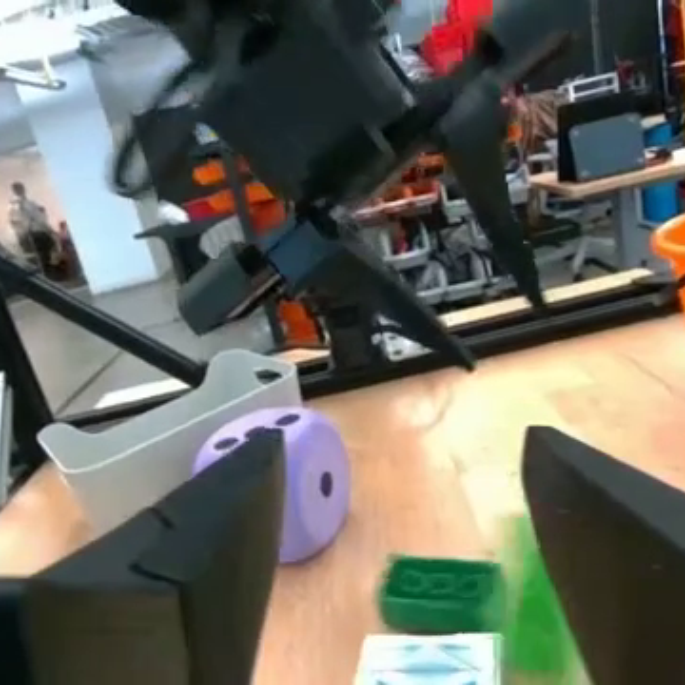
1. If a laser dot intended for the green block located at x=440, y=592 fell on the purple die located at x=316, y=459, would the dot be off to the left or right of where it should be?
Left.
2. Someone told to hand over the right one of the green block located at x=440, y=592 and the purple die located at x=316, y=459, as seen in this photo, gives the green block located at x=440, y=592. Was that wrong?
No.
